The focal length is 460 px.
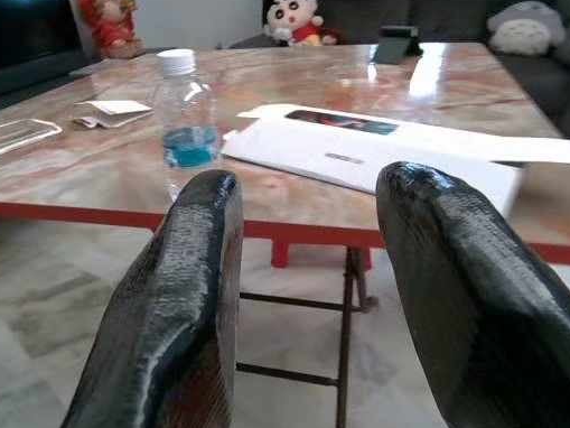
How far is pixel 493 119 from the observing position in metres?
0.577

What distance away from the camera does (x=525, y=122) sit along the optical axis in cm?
56.0

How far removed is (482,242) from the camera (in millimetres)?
64

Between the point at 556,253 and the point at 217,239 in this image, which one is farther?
the point at 556,253

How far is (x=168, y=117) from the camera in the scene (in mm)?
386

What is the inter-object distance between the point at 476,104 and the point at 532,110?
0.071 metres

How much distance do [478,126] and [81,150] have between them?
0.503 m

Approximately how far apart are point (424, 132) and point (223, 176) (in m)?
0.486

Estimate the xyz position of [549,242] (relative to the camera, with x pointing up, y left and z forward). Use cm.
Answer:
(-2.1, -19.6, 34.1)

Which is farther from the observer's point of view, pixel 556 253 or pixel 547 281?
pixel 556 253

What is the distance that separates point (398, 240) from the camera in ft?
0.287

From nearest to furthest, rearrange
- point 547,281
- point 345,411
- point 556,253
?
point 547,281
point 556,253
point 345,411

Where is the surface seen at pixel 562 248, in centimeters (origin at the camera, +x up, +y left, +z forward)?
(-2.5, -20.4, 33.8)

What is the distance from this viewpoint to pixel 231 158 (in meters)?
0.509

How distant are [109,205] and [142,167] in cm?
8.8

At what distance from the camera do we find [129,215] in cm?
42.6

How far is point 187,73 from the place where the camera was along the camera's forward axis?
389 millimetres

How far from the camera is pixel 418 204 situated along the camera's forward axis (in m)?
0.078

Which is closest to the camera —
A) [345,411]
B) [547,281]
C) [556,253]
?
[547,281]

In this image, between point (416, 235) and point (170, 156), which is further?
point (170, 156)

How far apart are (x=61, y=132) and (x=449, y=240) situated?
0.729 metres

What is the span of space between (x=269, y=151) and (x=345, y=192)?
0.395 feet

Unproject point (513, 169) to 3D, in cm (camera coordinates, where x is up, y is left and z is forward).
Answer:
(4.1, -21.3, 43.1)
